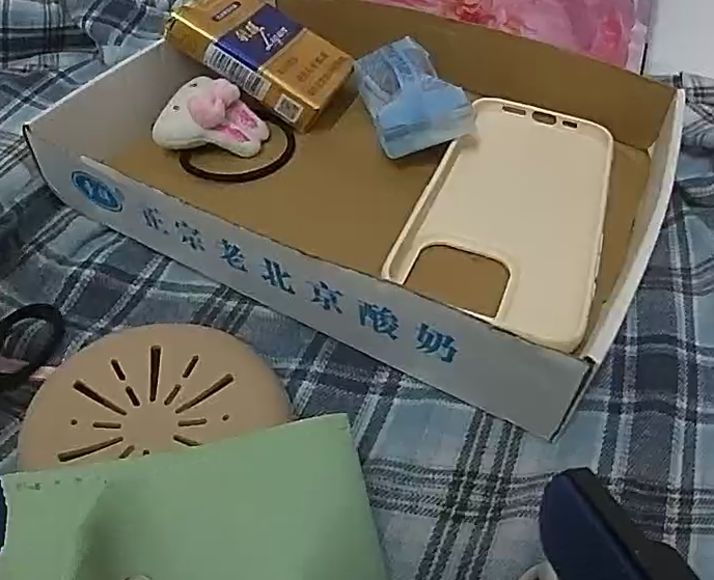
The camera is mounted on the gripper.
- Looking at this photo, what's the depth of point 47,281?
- 23.1 centimeters.
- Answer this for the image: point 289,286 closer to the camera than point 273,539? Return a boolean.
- False
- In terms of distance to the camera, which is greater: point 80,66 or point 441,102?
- Point 80,66.
